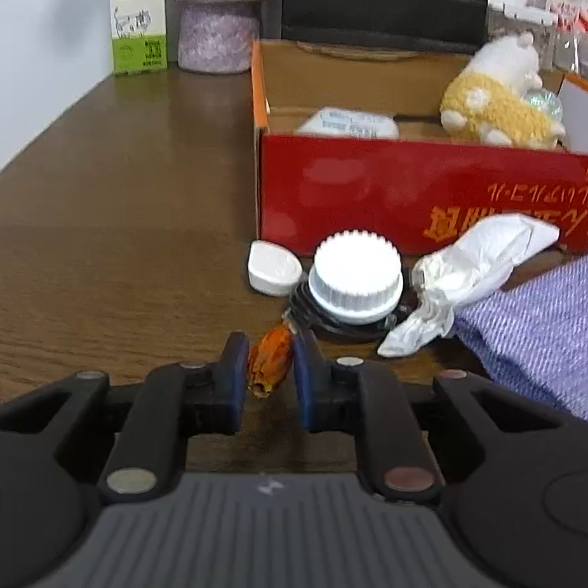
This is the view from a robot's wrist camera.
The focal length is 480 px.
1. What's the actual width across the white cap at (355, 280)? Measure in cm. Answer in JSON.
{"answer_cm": 3.9}
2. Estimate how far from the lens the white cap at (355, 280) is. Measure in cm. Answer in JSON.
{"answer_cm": 18.9}
